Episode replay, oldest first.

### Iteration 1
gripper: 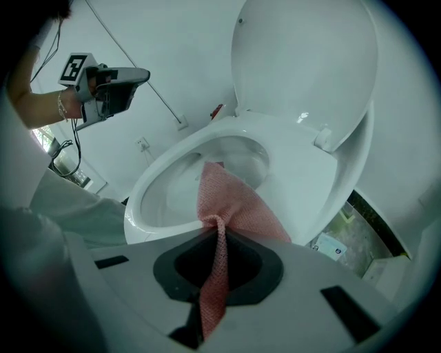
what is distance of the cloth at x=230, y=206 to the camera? about 4.5 inches

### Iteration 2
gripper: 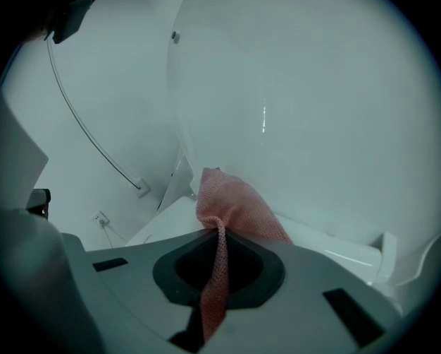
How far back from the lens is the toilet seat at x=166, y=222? about 6.9 inches
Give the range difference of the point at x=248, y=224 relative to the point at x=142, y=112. about -15.6 inches
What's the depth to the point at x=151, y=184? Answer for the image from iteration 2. about 24.1 inches
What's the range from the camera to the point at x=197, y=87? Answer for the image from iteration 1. about 24.4 inches
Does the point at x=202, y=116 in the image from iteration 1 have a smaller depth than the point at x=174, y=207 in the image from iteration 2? no
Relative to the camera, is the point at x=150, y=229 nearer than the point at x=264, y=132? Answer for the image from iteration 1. yes
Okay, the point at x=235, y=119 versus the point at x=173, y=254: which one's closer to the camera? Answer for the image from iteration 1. the point at x=173, y=254
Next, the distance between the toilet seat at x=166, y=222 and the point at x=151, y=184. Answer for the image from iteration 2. about 21.8 inches
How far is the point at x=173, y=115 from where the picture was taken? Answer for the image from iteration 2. about 7.2 inches
